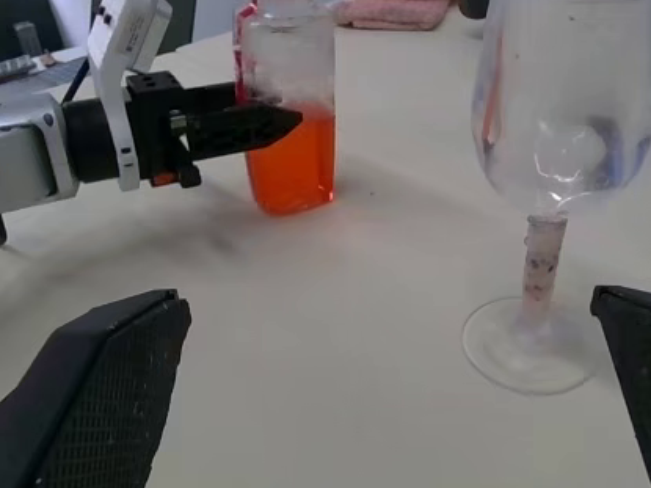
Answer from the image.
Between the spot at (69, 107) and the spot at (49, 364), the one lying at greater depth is the spot at (69, 107).
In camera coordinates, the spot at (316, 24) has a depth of 37.2cm.
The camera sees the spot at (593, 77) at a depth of 21.6cm.
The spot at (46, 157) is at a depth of 35.6cm.
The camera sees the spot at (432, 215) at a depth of 41.1cm.
